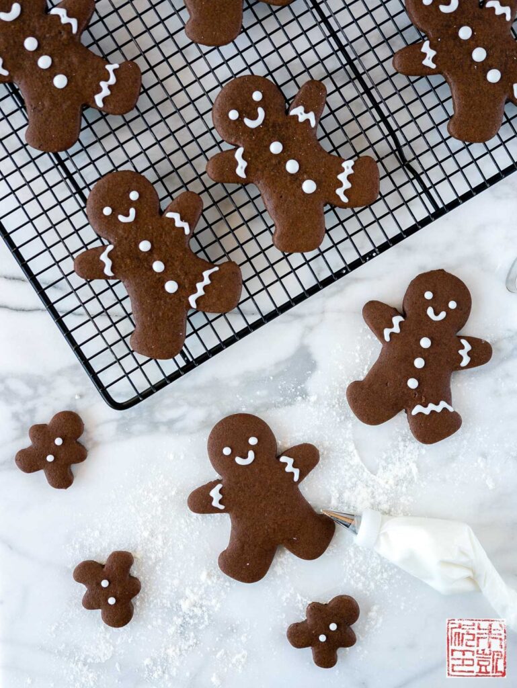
1. Report the point-to-point distance between the zigzag icing trim at column 106, row 85 and the spot at pixel column 436, row 187. I need it in cm. Tell me briefly.
It comes to 20.8 centimeters.
2. distance camera the zigzag icing trim at column 106, row 85
I need it in cm. Tell me briefly.
That's 59.4 centimeters.
3. How far away does the spot at pixel column 436, row 187 sit from the point where this was shot? I need it in cm. Tell me briefly.
Depth: 64.2 centimeters.
4. distance from camera to the spot at pixel column 161, row 173? I need it in cm. Tell me briefly.
It's 63.4 centimeters away.
5. What's the as-the-crow-flies distance from the spot at pixel column 161, row 173 to the spot at pixel column 491, row 5? I need it in cm. Tell me briefly.
21.6 centimeters or so.
6. From the viewpoint of this shot, is the spot at pixel column 491, row 5 under 30 centimeters away? (Y/N)
N.
